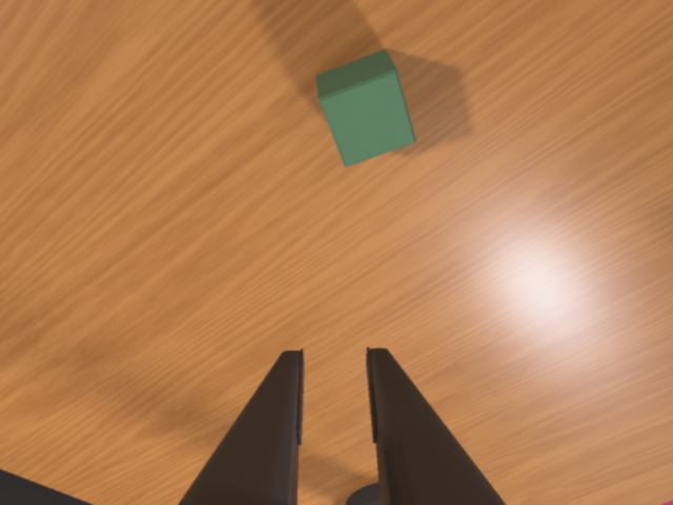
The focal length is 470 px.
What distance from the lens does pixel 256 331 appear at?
338mm

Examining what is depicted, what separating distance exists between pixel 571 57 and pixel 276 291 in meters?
0.217

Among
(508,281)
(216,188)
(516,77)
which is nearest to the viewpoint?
(516,77)

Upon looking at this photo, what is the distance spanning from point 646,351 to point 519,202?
201mm

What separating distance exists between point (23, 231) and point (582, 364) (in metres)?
0.412

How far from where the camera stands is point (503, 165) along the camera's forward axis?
0.272 meters

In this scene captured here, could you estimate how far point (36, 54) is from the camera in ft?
0.722

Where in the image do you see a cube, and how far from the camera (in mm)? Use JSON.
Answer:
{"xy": [365, 107], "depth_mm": 209}

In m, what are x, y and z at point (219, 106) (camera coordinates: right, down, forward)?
(-0.060, -0.074, 0.240)

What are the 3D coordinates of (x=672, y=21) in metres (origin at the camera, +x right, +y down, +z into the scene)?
(0.164, -0.113, 0.231)

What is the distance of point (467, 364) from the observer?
1.235 ft

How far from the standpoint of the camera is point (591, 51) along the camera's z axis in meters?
0.237

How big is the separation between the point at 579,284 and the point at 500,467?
24.2cm

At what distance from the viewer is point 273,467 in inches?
3.08

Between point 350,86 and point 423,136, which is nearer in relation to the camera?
point 350,86

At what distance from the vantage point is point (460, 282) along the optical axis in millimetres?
323

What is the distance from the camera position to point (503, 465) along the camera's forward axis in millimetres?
475

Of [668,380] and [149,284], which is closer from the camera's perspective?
[149,284]
